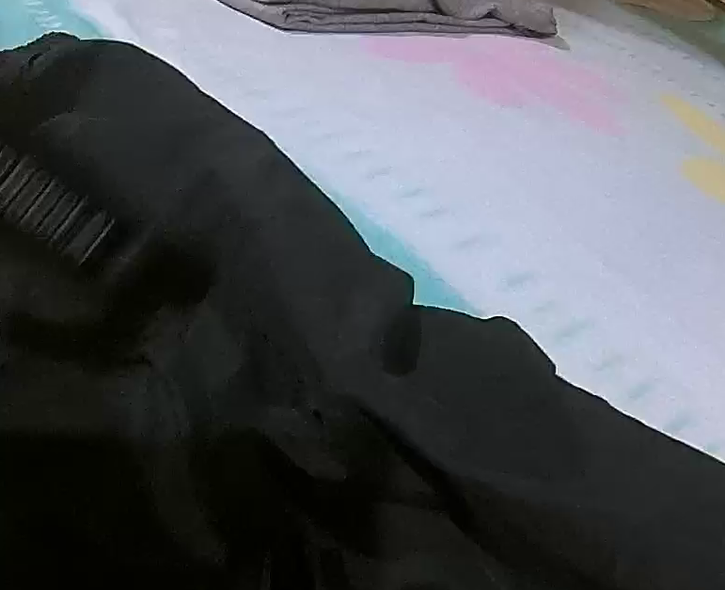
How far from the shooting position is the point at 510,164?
1.360 feet

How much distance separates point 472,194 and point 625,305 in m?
0.100

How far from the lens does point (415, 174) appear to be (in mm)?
372

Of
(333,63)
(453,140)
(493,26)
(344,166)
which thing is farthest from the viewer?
(493,26)

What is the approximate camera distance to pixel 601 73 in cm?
63.4

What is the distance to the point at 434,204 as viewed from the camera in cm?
35.1

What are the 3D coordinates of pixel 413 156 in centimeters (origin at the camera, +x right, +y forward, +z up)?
(2.9, 38.9, 7.8)

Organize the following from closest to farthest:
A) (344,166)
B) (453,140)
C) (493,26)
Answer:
(344,166), (453,140), (493,26)

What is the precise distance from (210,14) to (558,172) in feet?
1.001

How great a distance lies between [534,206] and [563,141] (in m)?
0.115

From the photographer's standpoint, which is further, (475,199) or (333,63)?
(333,63)

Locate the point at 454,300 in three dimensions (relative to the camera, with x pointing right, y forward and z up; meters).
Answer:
(0.038, 0.291, -0.002)

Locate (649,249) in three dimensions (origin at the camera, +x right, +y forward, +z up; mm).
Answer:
(161, 375, 30)

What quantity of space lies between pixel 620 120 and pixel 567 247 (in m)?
0.244

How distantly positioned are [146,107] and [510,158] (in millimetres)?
221

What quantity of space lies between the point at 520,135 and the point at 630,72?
11.84 inches

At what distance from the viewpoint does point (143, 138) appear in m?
0.284

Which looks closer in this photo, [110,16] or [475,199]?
[475,199]

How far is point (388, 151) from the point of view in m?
0.388

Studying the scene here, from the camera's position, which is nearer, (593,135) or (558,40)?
(593,135)

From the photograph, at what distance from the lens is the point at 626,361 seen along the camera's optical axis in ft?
0.941

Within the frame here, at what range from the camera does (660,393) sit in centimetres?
27.6

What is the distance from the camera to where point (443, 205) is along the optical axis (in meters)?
0.353
